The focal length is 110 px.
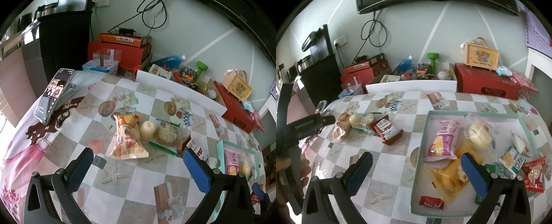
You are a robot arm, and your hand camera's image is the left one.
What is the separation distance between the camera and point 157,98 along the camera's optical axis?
306 mm

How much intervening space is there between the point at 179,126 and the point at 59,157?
296 millimetres

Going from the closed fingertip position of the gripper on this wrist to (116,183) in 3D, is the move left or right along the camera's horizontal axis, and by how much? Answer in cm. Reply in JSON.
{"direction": "left", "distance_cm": 3.7}

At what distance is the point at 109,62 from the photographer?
0.429m

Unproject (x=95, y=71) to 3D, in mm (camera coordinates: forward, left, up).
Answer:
(385, 176, 195)

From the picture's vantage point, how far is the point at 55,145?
0.551 feet

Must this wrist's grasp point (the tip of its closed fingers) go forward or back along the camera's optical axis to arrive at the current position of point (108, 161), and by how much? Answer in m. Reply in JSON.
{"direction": "forward", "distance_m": 0.052}

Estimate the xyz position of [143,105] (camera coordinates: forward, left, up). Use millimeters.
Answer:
(284, -17, 36)

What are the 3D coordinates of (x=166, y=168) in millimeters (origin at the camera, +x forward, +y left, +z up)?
(191, -58, -101)

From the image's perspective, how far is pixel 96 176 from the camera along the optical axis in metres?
0.160

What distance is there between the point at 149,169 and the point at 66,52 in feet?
1.817

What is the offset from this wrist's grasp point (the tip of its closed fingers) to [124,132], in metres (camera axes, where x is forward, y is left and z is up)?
(0.048, 0.022, 0.012)

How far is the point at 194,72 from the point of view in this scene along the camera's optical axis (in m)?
0.504

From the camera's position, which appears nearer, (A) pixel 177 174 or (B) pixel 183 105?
(A) pixel 177 174

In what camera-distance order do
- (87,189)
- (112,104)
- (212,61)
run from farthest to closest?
(212,61)
(112,104)
(87,189)

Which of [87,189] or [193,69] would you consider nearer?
[87,189]

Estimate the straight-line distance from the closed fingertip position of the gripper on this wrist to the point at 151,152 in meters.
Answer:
0.092

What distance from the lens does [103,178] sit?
0.160 m

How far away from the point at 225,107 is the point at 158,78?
0.312 meters

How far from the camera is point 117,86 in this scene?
0.307m

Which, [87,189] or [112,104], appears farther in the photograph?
[112,104]

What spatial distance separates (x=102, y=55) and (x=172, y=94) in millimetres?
314

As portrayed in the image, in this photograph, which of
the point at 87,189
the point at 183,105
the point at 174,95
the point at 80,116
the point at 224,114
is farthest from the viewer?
the point at 224,114

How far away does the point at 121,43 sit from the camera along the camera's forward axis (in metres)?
0.410

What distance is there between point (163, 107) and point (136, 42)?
1.080 feet

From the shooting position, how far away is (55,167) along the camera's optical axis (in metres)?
0.143

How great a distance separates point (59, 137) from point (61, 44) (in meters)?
0.410
